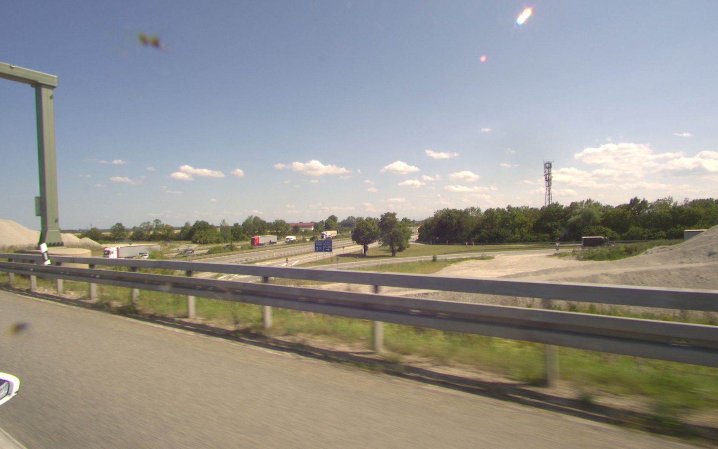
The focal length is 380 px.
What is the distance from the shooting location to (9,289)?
10724mm

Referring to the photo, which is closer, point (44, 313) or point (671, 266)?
point (44, 313)

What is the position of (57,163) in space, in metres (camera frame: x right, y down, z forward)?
(-11.41, -2.22, 14.37)

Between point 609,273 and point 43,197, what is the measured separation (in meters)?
36.3

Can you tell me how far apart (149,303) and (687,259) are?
4424cm

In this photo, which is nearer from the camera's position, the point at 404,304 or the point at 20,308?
the point at 20,308

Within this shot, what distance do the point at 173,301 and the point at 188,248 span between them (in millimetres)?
5151

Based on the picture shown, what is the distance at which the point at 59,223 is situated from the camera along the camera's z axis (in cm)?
1496

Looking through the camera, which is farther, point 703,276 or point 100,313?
point 703,276

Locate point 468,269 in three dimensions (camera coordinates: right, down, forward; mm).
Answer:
(21820, 8680, 76047)

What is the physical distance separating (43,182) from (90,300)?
9.28 m

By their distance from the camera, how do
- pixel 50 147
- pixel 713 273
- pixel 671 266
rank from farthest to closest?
pixel 671 266
pixel 713 273
pixel 50 147

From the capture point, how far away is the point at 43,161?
48.6 feet

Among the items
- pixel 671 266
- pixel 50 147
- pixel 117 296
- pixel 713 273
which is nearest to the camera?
pixel 117 296

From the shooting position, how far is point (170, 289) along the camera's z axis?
675cm

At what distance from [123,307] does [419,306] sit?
29998 mm

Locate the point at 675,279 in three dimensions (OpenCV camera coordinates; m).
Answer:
(23.64, 3.97, 28.57)

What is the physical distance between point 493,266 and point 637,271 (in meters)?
50.2

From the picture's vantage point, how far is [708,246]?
118 feet

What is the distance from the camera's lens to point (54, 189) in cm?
1490

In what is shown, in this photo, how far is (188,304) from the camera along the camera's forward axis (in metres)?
6.97

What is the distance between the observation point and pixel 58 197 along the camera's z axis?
14992 millimetres

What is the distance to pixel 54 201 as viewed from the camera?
1488cm
